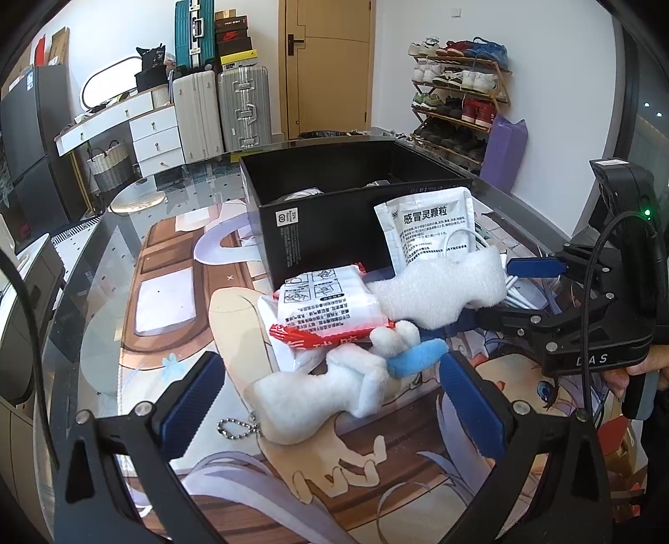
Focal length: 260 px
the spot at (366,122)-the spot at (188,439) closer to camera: spot at (188,439)
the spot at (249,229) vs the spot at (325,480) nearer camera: spot at (325,480)
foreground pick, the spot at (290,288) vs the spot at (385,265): spot at (290,288)
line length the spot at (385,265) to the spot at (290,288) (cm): 9
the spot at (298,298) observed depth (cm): 13
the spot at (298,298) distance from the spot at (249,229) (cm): 15
